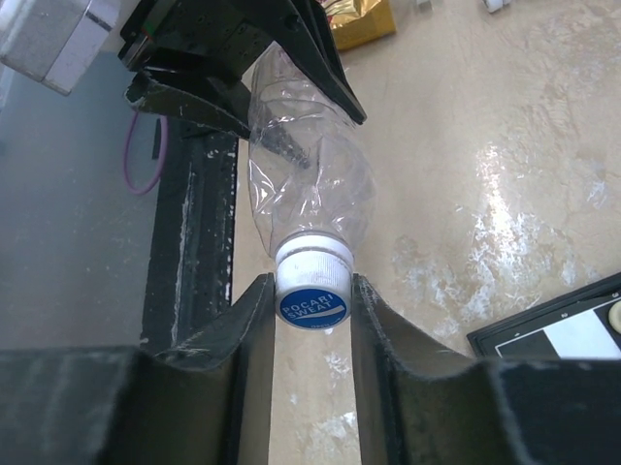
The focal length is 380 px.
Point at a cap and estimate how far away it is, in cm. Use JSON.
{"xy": [315, 263], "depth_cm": 13.6}
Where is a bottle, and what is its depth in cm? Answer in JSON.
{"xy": [311, 183], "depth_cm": 16.2}
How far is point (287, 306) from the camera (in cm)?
13.9
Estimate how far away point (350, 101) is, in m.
0.230
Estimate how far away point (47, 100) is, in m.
0.651
